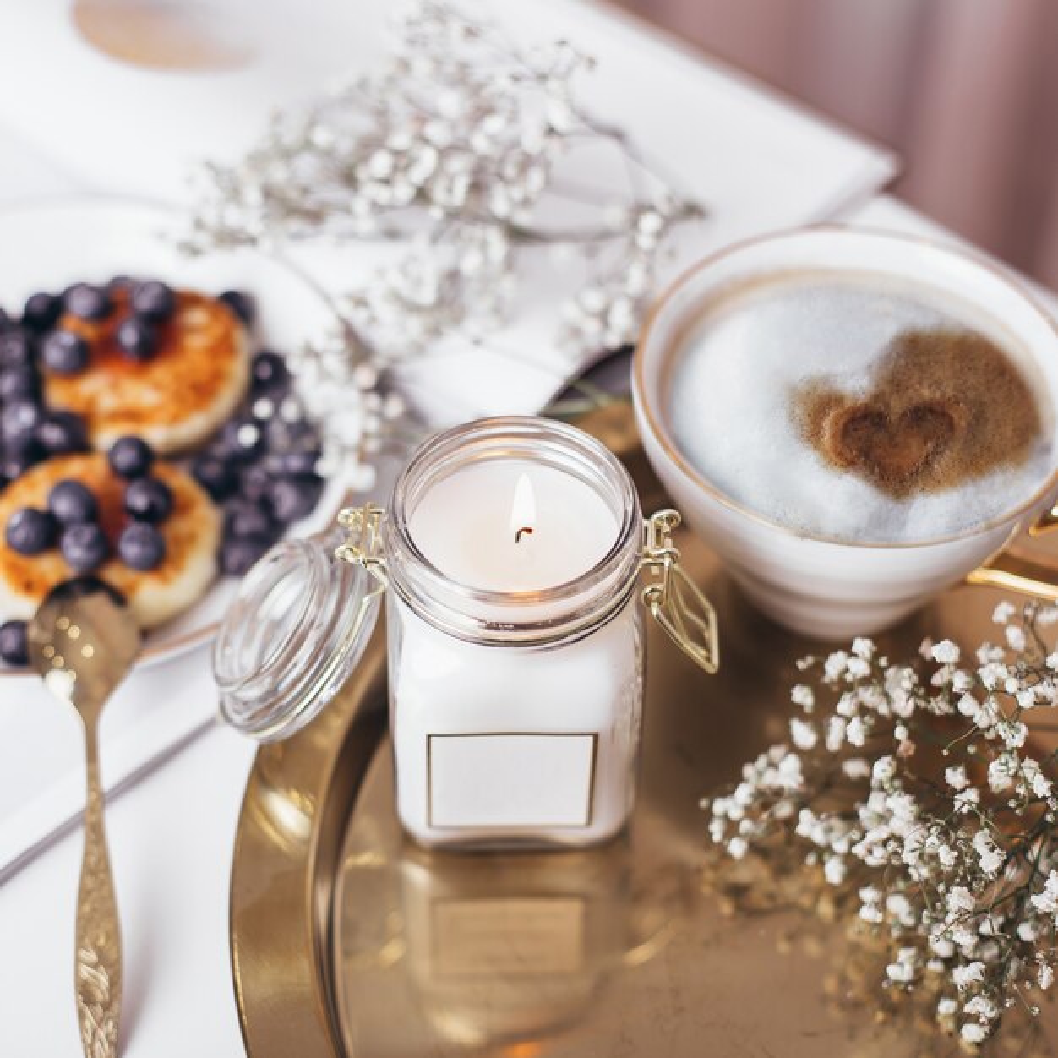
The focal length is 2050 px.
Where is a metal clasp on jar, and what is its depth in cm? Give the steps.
Position in the image: (676, 594)
Edge pixels: (648, 519), (710, 673)
Span in the image = √((710 − 648)² + (673 − 519)²) = 166 px
Real span ≈ 4.7 cm
Depth = focal length × real span / span in the image = 2050 × 4.7 / 166 = 58.0 cm
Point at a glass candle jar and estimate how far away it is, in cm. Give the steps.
Position in the image: (482, 634)
Edge pixels: (215, 665), (708, 607)
Span in the image = √((708 − 215)² + (665 − 607)²) = 496 px
Real span ≈ 13.7 cm
Depth = focal length × real span / span in the image = 2050 × 13.7 / 496 = 56.6 cm
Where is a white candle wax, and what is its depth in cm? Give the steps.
Position in the image: (516, 695)
Edge pixels: (512, 458), (516, 840)
Span in the image = √((516 − 512)² + (840 − 458)²) = 382 px
Real span ≈ 10.5 cm
Depth = focal length × real span / span in the image = 2050 × 10.5 / 382 = 56.3 cm
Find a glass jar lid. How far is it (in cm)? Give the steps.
Position in the image: (293, 636)
Edge pixels: (244, 732), (342, 533)
Span in the image = √((342 − 244)² + (732 − 533)²) = 222 px
Real span ≈ 6.4 cm
Depth = focal length × real span / span in the image = 2050 × 6.4 / 222 = 59.1 cm
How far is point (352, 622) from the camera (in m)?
0.58
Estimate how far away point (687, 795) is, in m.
0.62
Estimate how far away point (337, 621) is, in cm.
58.7
